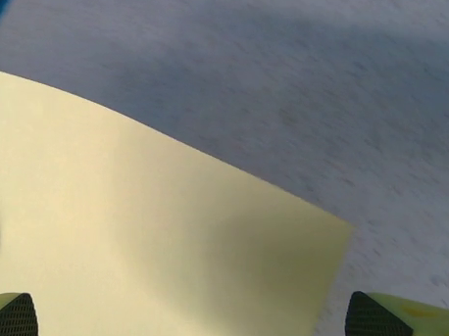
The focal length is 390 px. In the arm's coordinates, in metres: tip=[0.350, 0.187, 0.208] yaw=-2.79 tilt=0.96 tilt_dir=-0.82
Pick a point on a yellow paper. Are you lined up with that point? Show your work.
Yellow paper: at (176, 273)
Going straight down, the gripper lands at: (256, 316)
Gap right in the image: about -0.030 m
Gap up in the image: about 0.015 m
Image right, in the arm's axes = (cos(yaw), sin(yaw)) = (cos(-2.79), sin(-2.79)) = (-0.939, -0.344)
Image up, in the arm's axes = (-sin(yaw), cos(yaw)) = (0.344, -0.939)
Move = gap right * image right + gap up * image up = -0.030 * (-0.939, -0.344) + 0.015 * (0.344, -0.939) = (0.033, -0.004) m
New position = tip + move = (0.350, 0.187) + (0.033, -0.004) = (0.383, 0.183) m
Length of the move = sqrt(0.033^2 + (-0.004)^2) = 0.033 m
Lined up (within 0.02 m)? 0.033 >= 0.02, so no
